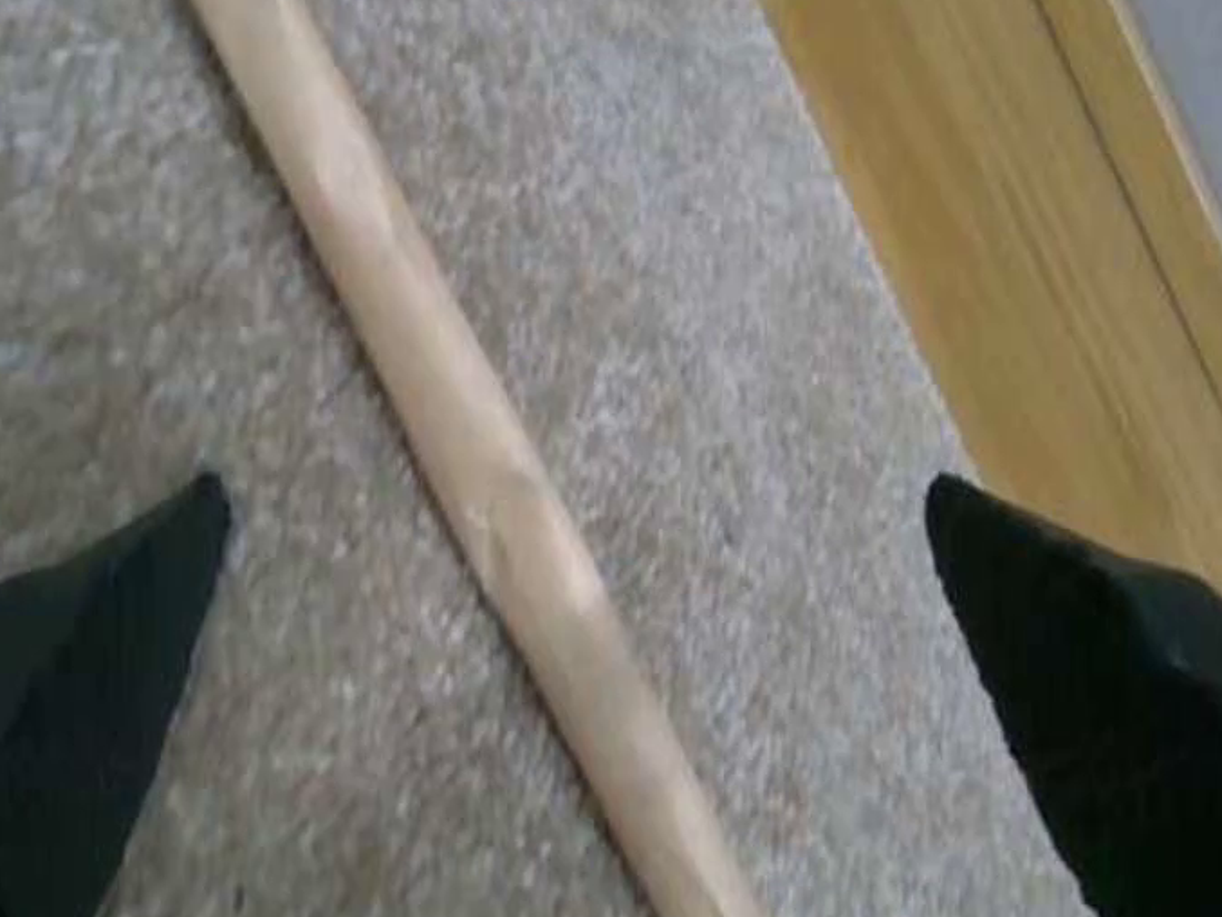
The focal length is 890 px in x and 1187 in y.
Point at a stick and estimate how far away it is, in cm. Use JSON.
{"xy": [453, 408], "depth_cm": 14.8}
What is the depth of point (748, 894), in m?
0.156
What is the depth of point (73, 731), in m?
0.084
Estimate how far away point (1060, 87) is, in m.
0.301
